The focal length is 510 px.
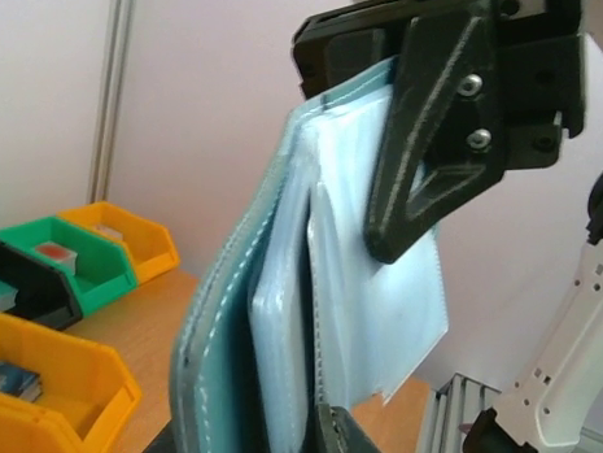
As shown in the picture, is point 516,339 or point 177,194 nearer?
point 516,339

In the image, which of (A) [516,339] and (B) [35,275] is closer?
(B) [35,275]

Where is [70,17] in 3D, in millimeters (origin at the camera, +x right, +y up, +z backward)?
(-356, 322, -769)

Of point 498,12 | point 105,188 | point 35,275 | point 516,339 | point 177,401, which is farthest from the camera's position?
point 105,188

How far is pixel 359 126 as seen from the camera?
0.436 feet

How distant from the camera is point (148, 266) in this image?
2.583 feet

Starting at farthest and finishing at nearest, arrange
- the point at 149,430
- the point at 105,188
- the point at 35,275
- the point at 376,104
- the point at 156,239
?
the point at 105,188 → the point at 156,239 → the point at 35,275 → the point at 149,430 → the point at 376,104

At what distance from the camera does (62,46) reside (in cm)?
77.4

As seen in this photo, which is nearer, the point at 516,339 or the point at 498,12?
the point at 498,12

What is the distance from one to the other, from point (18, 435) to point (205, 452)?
441 mm

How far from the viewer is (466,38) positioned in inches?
5.94

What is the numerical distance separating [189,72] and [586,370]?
27.74 inches

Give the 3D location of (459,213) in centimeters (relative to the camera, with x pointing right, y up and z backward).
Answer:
(23.0, 1.8, -76.5)

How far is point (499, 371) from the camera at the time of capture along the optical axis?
0.809 metres

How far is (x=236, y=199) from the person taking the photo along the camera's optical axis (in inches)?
34.50

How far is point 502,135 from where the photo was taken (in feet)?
0.594

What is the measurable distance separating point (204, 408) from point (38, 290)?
675 millimetres

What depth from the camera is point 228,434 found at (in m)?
0.070

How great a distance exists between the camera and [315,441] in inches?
3.48

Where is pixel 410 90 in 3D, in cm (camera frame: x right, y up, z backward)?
(3.1, 3.9, -15.0)

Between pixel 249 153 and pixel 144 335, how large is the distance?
13.55 inches

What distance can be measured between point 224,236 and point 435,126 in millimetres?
775

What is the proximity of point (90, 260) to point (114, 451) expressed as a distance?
0.349m
